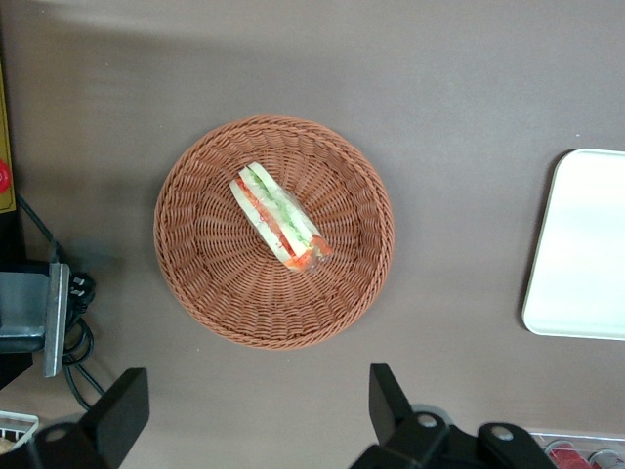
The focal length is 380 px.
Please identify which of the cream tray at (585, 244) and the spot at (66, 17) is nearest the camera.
the spot at (66, 17)
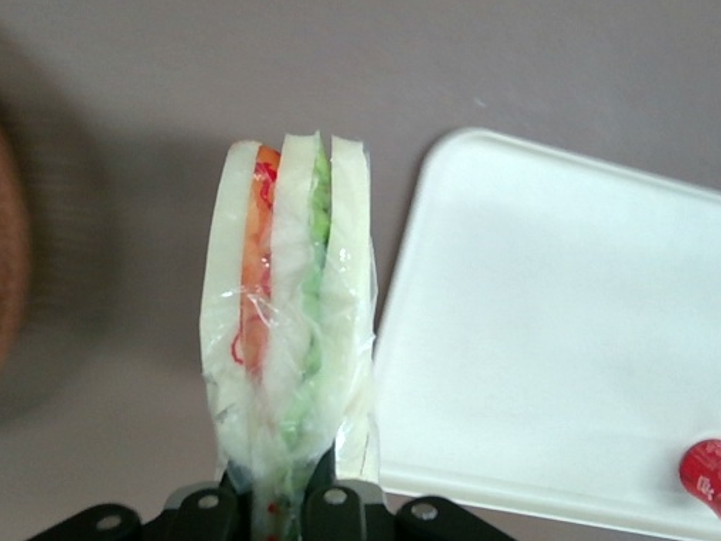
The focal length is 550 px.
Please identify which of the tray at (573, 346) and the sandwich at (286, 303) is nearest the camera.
the sandwich
